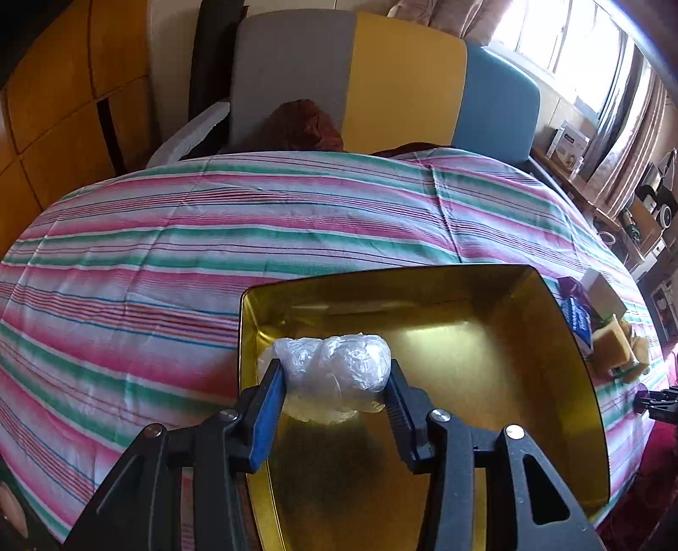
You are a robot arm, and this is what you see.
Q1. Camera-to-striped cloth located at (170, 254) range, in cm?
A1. 23.8

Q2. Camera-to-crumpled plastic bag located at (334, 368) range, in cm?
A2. 11.5

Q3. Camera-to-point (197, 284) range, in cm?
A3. 22.1

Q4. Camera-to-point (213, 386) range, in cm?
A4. 17.3

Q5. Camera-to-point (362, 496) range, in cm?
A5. 13.9

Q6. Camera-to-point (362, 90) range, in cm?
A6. 61.7

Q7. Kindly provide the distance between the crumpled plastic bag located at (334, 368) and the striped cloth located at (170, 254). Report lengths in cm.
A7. 22.7

